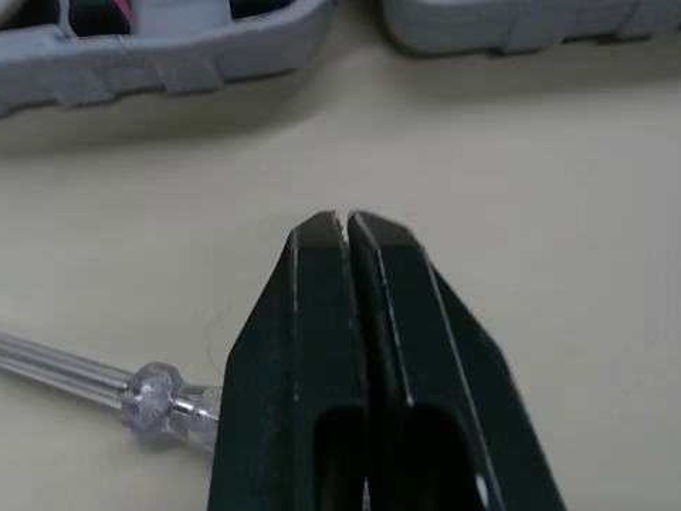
Give me the range from the camera to the spot at pixel 596,2. Roughly is fine. Answer: 0.13m
If I'm looking through this camera, how far away is the spot at pixel 623,51? Roughly is fine. Answer: 0.13m
From where the camera stands, is the spot at pixel 202,388 or the spot at pixel 328,119 closer? Answer: the spot at pixel 202,388
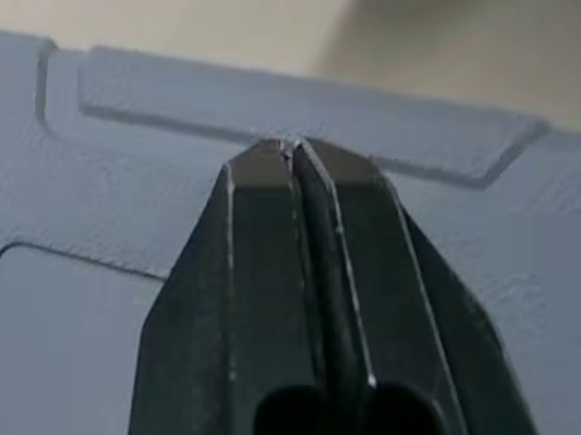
Give me the range from the camera to the spot at pixel 187,82. Roughly is fine. Answer: 0.12m
If I'm looking through this camera, how far away is the spot at pixel 201,135? Roughly is fine. Answer: 0.12m
From where the camera stands, is the spot at pixel 399,225 or the spot at pixel 253,93 closer? Answer: the spot at pixel 399,225
